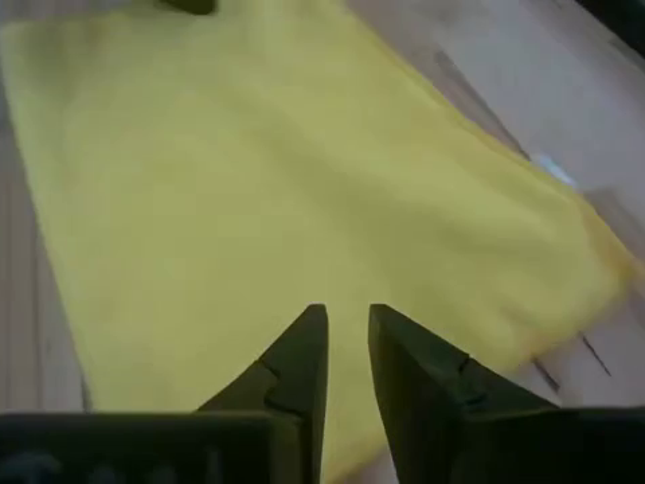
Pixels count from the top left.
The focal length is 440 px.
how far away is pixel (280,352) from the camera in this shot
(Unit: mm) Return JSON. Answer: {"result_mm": 76}
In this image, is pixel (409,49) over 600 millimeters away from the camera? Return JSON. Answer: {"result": false}
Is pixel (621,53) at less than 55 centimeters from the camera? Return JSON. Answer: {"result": true}
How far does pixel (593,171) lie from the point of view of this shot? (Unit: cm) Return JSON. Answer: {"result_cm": 20.3}
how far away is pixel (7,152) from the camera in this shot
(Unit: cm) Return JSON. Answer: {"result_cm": 22.1}
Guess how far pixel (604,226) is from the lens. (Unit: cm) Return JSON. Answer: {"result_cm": 18.9}
